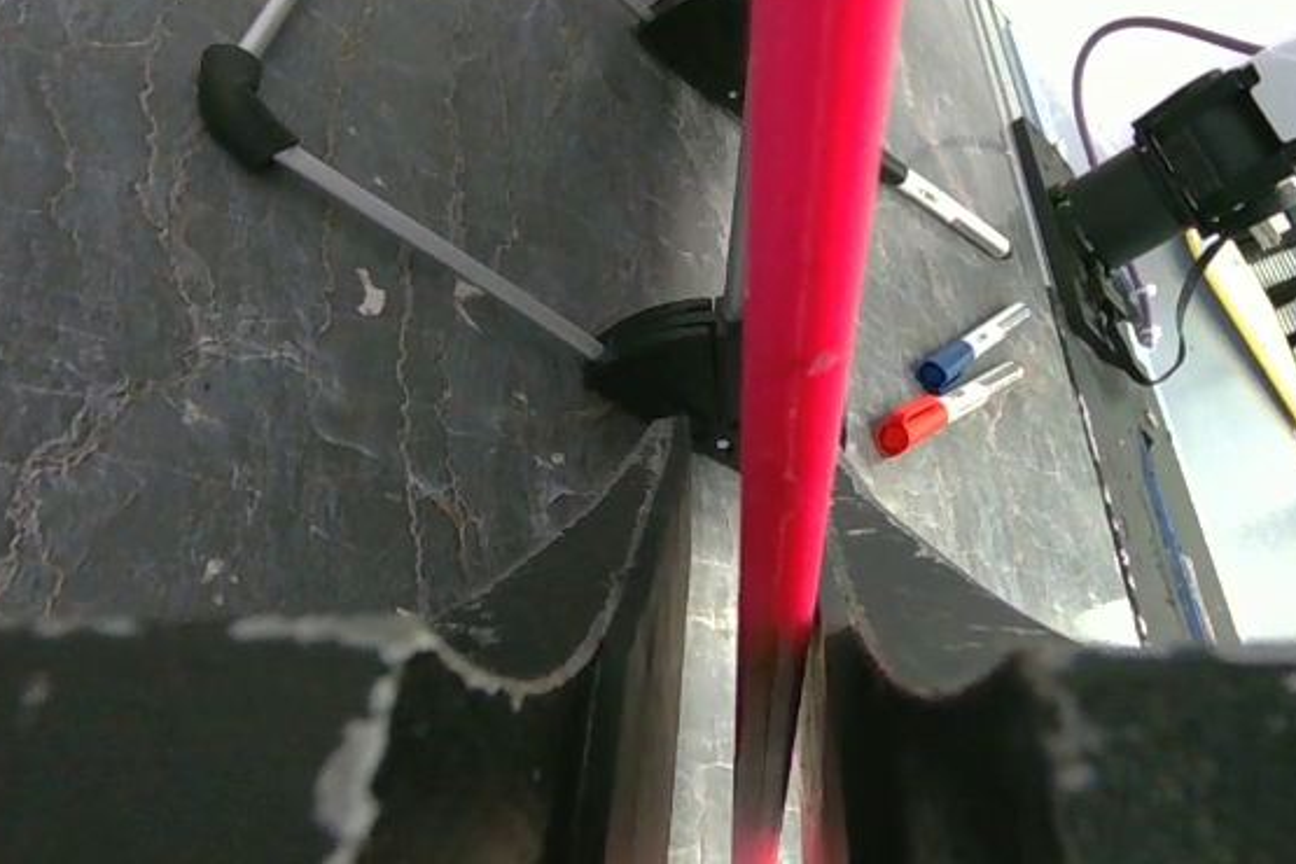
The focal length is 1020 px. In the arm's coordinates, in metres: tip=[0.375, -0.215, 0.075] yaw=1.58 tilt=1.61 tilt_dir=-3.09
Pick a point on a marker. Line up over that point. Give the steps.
Marker: pixel (942, 367)
Spot straight below the gripper: (472, 598)
Offset right in the image ≈ 0.172 m
Offset up in the image ≈ 0.154 m
Image right, in the arm's axes = (cos(yaw), sin(yaw)) = (cos(1.58), sin(1.58)) = (-0.009, 1.000)
Image up, in the arm's axes = (-sin(yaw), cos(yaw)) = (-1.000, -0.009)
Move = offset right × image right + offset up × image up = 0.172 × (-0.009, 1.000) + 0.154 × (-1.000, -0.009) = (-0.156, 0.171) m
Target = tip + move = (0.375, -0.215) + (-0.156, 0.171) = (0.219, -0.044) m
Distance to move = √((-0.156)² + 0.171²) = 0.231 m
Lined up before moving (within 0.02 m)? 0.231 ≥ 0.02, so no
